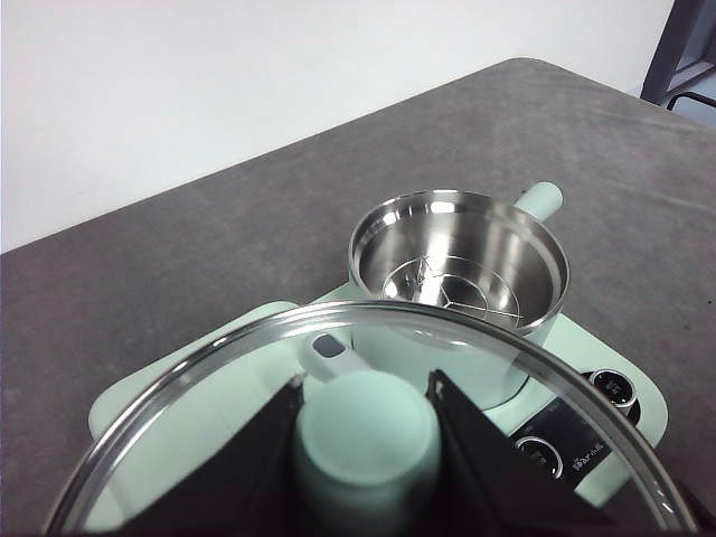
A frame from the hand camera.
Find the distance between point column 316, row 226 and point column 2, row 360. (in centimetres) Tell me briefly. approx 33 cm
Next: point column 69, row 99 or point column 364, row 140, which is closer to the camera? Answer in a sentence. Point column 69, row 99 is nearer the lens.
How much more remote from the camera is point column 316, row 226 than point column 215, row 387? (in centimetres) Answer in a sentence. It's 26 cm deeper.
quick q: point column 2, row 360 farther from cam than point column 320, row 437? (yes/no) Yes
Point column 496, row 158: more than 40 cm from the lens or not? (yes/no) Yes
